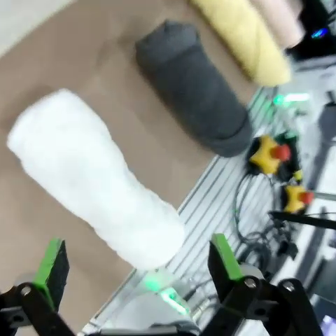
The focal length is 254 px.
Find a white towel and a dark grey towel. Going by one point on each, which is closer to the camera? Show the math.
White towel: pixel (94, 176), depth ≈ 22.6 cm
Dark grey towel: pixel (195, 87), depth ≈ 28.5 cm
Depths: 22.6 < 28.5
Closer to the camera: white towel
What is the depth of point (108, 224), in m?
0.24
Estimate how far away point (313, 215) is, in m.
0.76
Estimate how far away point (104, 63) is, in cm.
29.9
